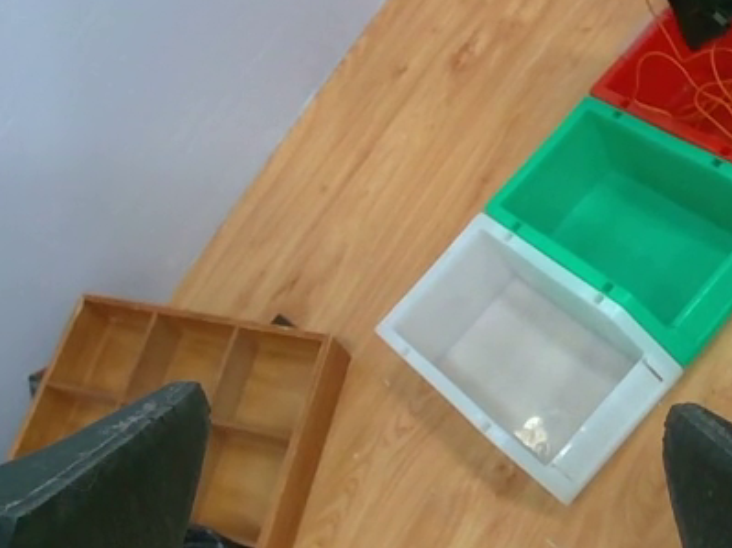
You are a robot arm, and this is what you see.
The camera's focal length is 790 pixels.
[request] What's the camera depth reading for the point at column 723, row 239?
(a) 56.6 cm
(b) 83.3 cm
[reply] a
[request] Tell me whether the point at column 375, row 217 is closer to the camera than the point at column 547, row 303.
(a) No
(b) Yes
[reply] a
[request] what is distance of the point at column 459, row 466 to the camera
(a) 27.2 cm
(b) 58.9 cm
(c) 12.5 cm
(d) 127.6 cm
[reply] b
[request] how far away is the point at column 696, row 354 from the camera in this shot
(a) 27.8 cm
(b) 53.7 cm
(c) 14.3 cm
(d) 104.0 cm
[reply] b
